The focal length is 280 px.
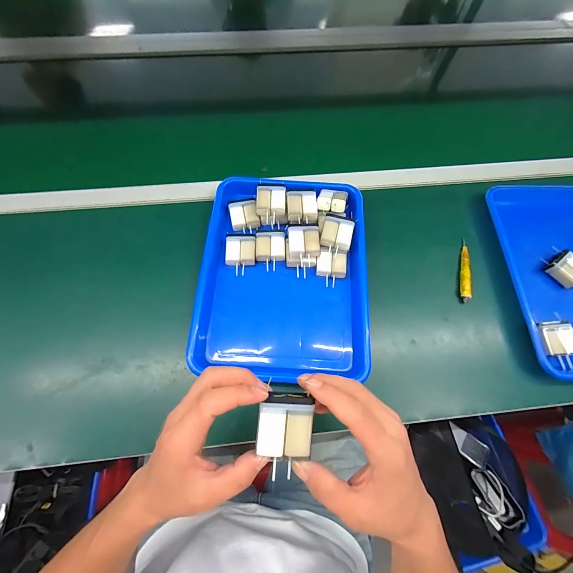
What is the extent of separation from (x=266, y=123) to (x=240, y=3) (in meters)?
0.813

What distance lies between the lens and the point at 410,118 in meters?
0.850

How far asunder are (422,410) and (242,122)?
2.715ft

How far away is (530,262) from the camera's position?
461 millimetres

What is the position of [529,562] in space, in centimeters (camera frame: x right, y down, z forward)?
(49.4, 56.2, 56.6)

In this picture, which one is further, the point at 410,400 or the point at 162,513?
the point at 410,400

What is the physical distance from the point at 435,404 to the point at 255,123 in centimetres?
82.3

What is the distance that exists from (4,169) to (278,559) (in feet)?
2.776

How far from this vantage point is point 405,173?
539mm

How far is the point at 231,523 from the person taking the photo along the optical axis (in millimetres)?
388

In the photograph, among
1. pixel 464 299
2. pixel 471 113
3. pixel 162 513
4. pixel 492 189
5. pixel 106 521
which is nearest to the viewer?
pixel 162 513

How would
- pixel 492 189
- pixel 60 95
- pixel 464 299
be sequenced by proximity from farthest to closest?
pixel 60 95, pixel 492 189, pixel 464 299

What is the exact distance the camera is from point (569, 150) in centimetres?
84.2

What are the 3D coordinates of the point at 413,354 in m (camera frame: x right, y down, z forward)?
(0.193, 0.103, 0.422)

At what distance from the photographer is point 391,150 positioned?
0.906m

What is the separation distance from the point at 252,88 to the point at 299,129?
1156 millimetres

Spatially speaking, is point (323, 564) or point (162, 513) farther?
point (323, 564)

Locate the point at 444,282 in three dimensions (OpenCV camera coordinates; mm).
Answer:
(260, -7, 458)

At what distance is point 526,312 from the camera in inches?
16.51

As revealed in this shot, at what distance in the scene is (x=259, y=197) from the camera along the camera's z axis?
44.2cm

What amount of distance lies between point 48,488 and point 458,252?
34.18 inches

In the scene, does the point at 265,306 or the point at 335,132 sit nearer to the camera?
the point at 265,306

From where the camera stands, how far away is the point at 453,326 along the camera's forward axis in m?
0.436
